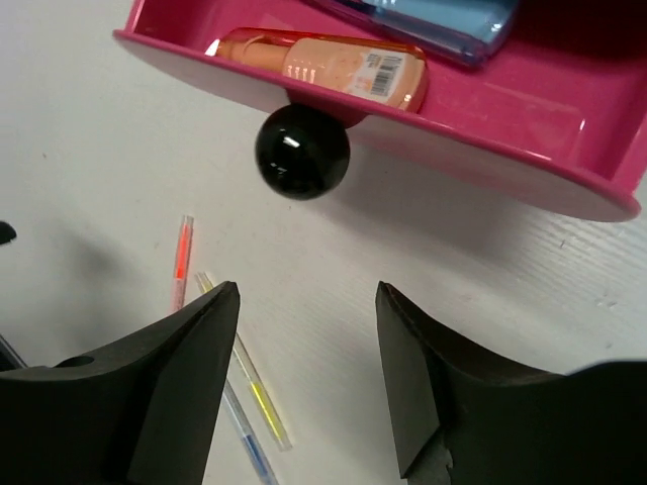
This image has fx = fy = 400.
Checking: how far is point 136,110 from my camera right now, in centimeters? 38
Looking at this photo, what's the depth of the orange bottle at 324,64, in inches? 5
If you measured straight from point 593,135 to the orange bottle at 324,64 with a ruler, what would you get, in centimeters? 8
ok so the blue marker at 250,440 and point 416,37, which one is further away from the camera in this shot blue marker at 250,440
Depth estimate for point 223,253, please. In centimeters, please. 33
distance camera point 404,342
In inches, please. 4
